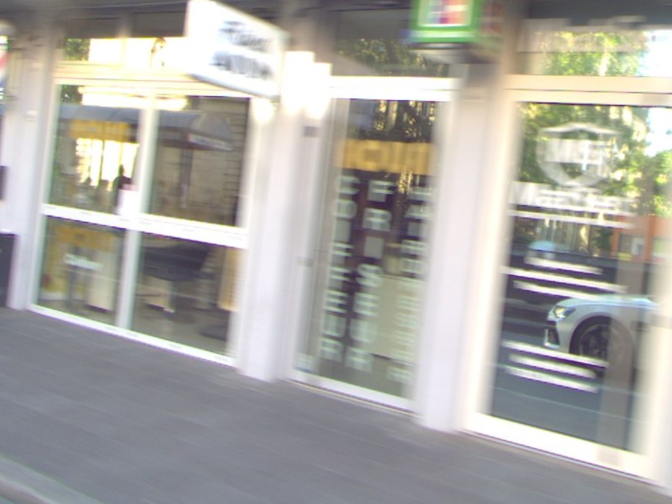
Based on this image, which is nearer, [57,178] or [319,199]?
[319,199]

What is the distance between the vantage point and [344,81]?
6.19 meters

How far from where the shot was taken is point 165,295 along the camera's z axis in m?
9.32

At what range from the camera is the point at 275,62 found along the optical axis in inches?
244

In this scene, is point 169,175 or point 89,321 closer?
point 89,321

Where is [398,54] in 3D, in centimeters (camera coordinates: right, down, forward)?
(60, -180, 742)

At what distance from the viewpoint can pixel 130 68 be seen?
751cm

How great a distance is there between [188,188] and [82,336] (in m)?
2.81

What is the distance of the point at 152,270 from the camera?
9.29 meters

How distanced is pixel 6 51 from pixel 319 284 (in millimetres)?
4242

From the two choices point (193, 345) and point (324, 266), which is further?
point (193, 345)

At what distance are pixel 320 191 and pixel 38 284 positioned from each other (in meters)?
3.51

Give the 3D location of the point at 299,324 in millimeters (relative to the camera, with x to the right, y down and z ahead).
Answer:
(-286, 551, 6368)

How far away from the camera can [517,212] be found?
524cm

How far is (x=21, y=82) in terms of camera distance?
8347 mm

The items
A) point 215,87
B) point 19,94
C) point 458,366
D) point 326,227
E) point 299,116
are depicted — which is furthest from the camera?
point 19,94

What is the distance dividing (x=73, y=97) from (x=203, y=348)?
9.71 feet

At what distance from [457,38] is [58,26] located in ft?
16.0

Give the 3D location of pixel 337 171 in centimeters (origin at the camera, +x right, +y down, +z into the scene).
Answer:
(2, -62, 632)

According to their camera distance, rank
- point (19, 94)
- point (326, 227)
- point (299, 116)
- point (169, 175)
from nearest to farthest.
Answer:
point (299, 116), point (326, 227), point (19, 94), point (169, 175)

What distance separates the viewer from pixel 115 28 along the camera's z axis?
851 cm

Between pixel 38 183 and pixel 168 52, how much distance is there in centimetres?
198

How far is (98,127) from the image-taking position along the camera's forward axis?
28.1ft
